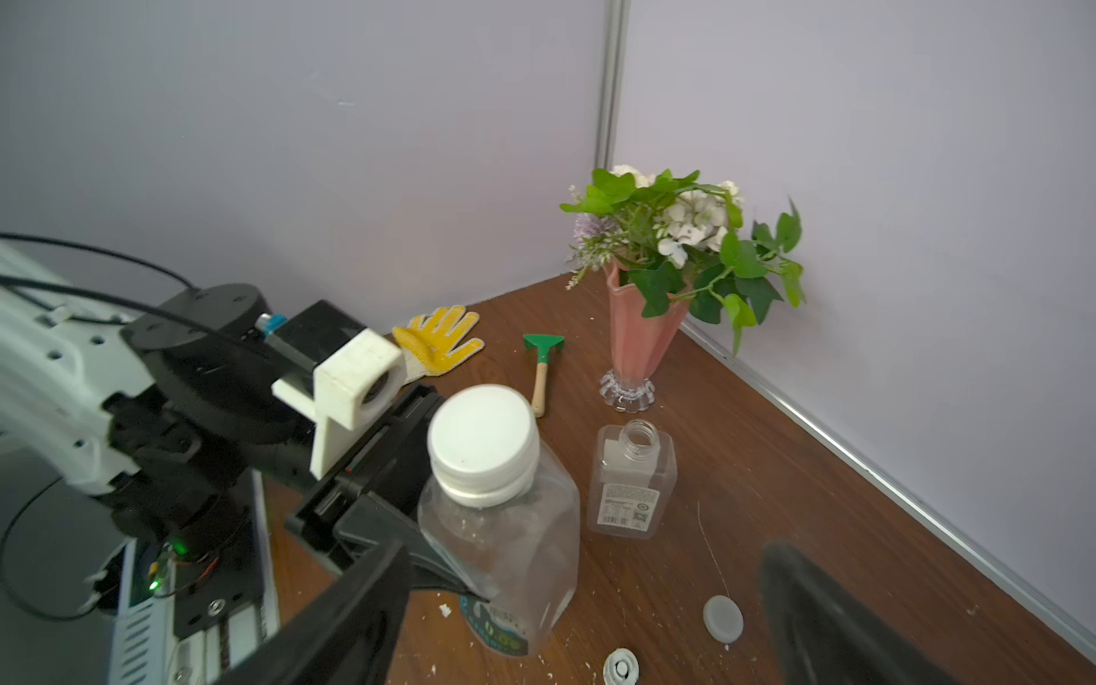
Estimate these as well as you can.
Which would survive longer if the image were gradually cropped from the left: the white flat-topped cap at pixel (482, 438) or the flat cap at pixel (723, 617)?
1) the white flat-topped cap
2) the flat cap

2) the flat cap

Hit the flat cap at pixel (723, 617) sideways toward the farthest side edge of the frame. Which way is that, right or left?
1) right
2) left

2) left

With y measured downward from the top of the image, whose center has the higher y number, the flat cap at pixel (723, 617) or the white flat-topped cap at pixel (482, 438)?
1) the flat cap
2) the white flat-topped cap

1) the flat cap

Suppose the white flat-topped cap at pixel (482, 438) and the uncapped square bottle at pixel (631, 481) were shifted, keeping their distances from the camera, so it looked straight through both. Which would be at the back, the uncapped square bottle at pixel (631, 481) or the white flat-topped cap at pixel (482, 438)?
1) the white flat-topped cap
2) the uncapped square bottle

2) the uncapped square bottle

